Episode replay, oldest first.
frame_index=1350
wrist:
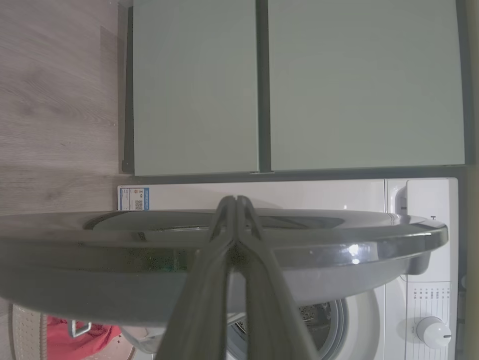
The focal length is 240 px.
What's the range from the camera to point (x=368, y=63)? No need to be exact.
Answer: Approximately 0.52 m.
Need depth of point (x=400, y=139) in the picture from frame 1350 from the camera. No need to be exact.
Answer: 0.50 m or so.
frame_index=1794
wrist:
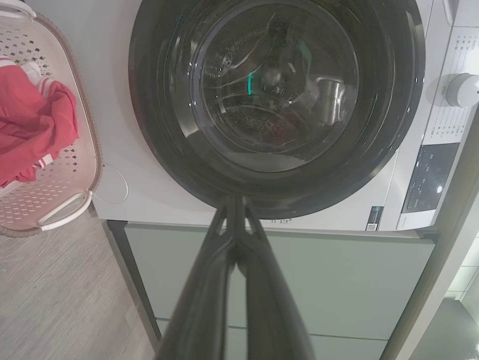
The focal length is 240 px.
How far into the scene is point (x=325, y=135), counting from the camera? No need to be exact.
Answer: The depth is 0.47 m.
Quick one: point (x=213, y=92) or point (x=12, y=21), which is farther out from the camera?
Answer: Point (x=213, y=92), I'd say.
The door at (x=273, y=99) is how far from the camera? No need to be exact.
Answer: The depth is 0.49 m.
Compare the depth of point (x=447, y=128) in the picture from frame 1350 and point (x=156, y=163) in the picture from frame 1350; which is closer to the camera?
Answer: Should be point (x=447, y=128) in the picture from frame 1350.
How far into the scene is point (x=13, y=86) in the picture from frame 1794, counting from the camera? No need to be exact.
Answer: 0.35 m, roughly.
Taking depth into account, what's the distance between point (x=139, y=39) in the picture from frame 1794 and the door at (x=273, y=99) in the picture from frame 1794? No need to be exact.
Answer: ~0.26 m
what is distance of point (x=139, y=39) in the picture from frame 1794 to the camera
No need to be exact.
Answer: 0.42 m or so.
